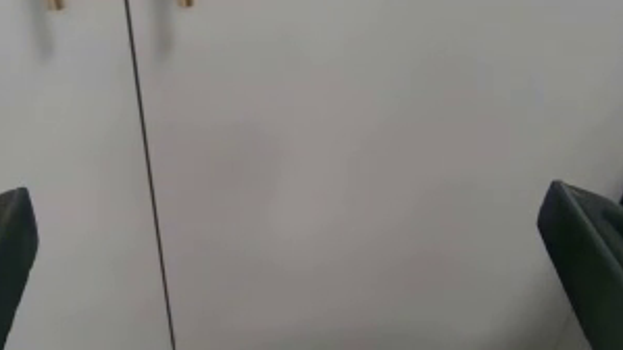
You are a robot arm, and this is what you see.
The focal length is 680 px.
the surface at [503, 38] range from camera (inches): 20.1
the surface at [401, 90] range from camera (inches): 20.6
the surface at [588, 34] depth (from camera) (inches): 20.4
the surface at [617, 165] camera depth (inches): 23.8
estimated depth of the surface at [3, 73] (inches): 18.2
